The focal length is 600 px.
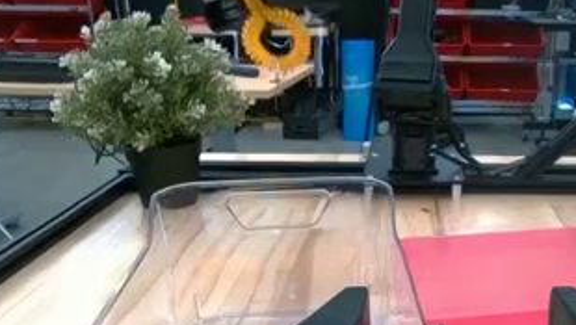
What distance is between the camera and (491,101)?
11.483ft

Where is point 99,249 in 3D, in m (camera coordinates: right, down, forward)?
(-0.183, 0.089, 0.642)

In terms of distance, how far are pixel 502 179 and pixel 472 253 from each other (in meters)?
0.32

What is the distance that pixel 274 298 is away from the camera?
1.675 ft

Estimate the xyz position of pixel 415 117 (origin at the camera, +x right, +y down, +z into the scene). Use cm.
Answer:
(15.7, -5.5, 73.2)

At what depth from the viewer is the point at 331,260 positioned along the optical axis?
55.6 centimetres

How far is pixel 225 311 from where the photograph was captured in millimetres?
497

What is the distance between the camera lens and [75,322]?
0.51 m

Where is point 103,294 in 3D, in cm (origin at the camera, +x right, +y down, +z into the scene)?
(-15.5, 11.5, 54.8)

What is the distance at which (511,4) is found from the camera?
3.42 metres

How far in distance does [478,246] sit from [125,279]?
314 millimetres

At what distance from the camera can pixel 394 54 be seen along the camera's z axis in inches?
28.16

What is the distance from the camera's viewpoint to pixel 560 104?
347.8cm

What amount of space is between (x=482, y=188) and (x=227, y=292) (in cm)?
36.6

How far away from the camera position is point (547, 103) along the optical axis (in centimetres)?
345.1

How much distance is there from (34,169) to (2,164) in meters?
0.26
